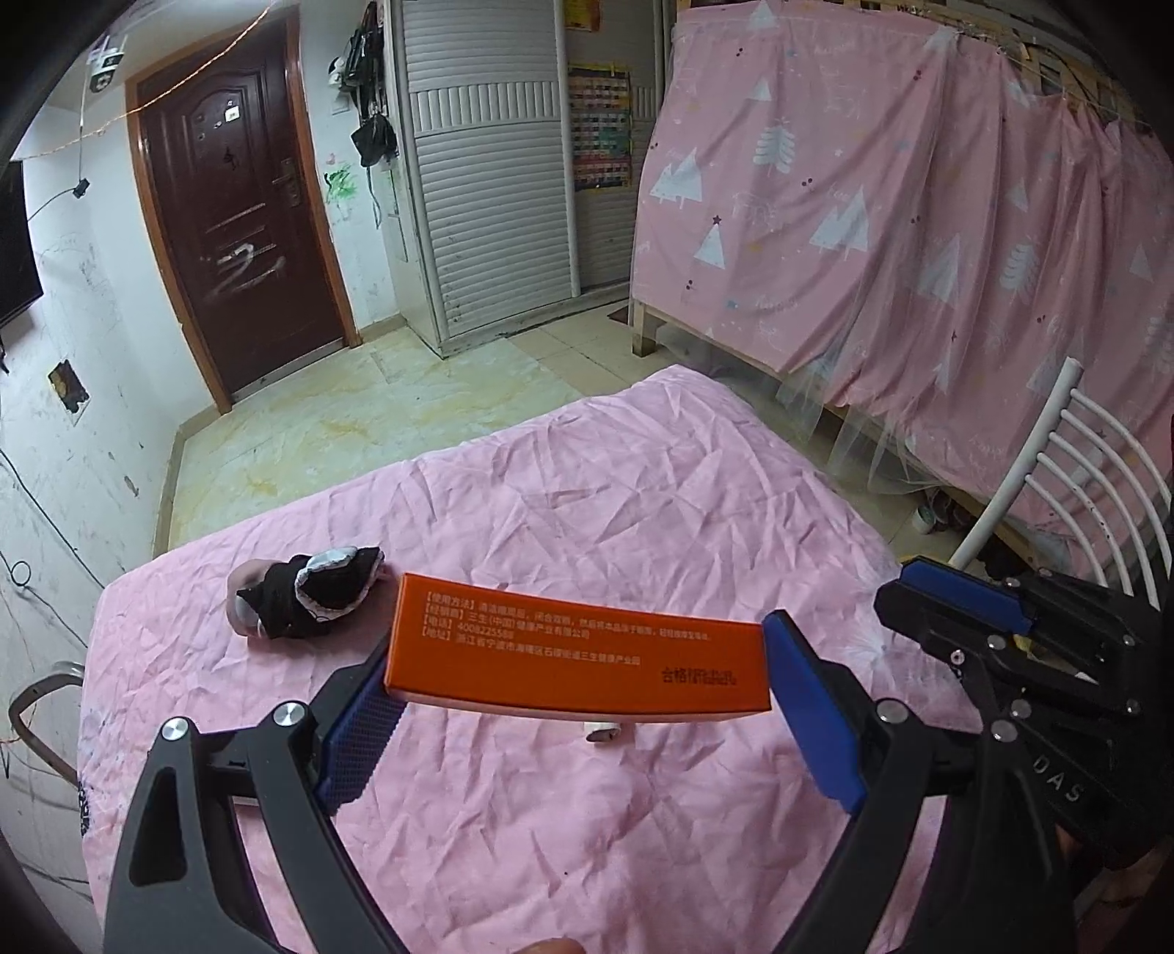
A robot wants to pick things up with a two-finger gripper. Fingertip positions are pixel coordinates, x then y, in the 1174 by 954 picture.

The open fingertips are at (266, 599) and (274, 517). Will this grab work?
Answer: No

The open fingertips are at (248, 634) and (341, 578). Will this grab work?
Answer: No

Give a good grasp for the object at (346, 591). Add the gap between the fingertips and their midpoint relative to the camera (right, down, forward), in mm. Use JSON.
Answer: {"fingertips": [[310, 546], [311, 669]], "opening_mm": 84, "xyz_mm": [-154, 56, 208]}

